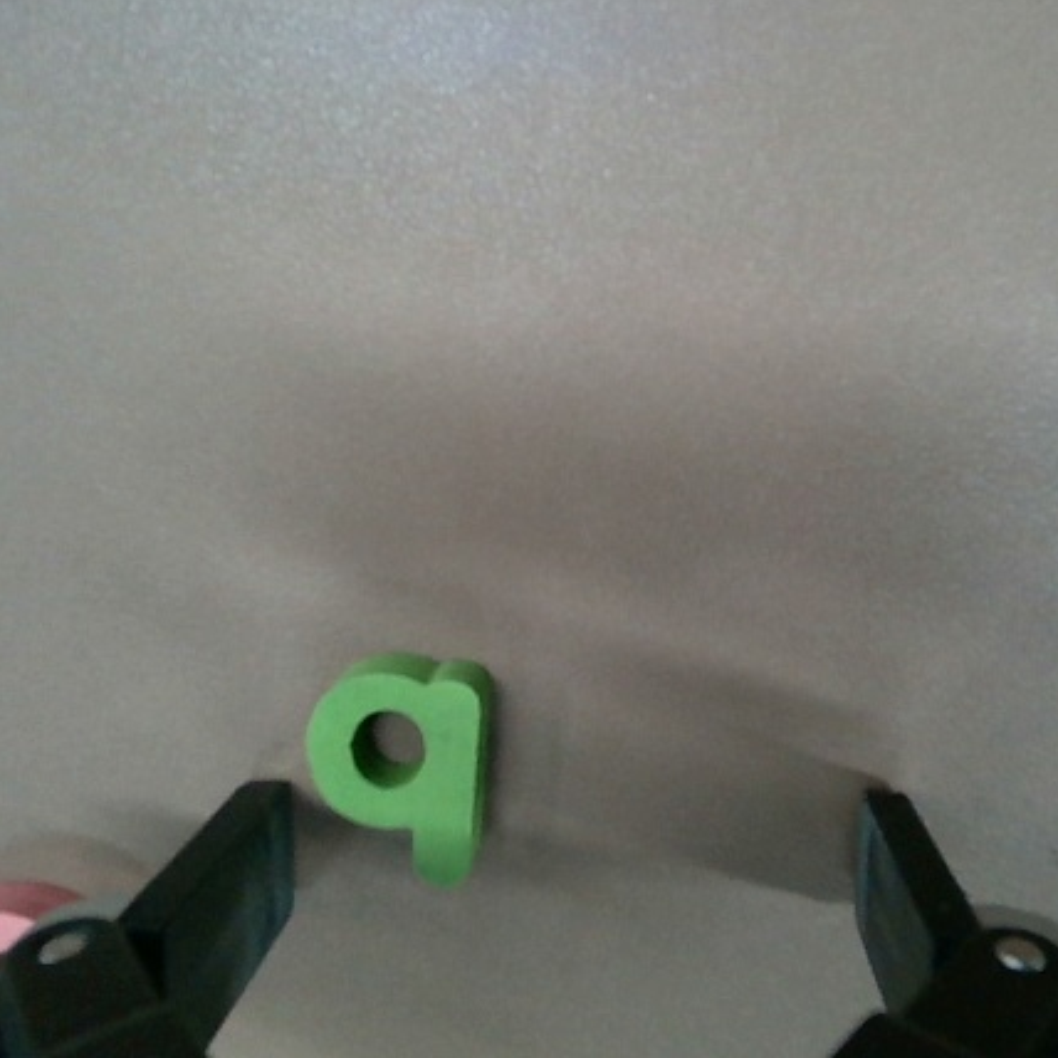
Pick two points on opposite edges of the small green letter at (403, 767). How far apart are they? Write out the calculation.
Real span ≈ 2.4 cm
Edge pixels: (310, 760), (482, 774)
Span in pixels = √((482 - 310)² + (774 - 760)²) = 173 px
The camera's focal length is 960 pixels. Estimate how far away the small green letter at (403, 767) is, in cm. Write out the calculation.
Depth = focal length × real span / span in pixels = 960 × 2.4 / 173 = 13.3 cm
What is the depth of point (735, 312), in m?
0.130
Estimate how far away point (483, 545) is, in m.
0.136
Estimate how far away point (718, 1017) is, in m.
0.151
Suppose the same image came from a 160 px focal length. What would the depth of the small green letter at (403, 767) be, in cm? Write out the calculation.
Depth = focal length × real span / span in pixels = 160 × 2.4 / 173 = 2.2 cm
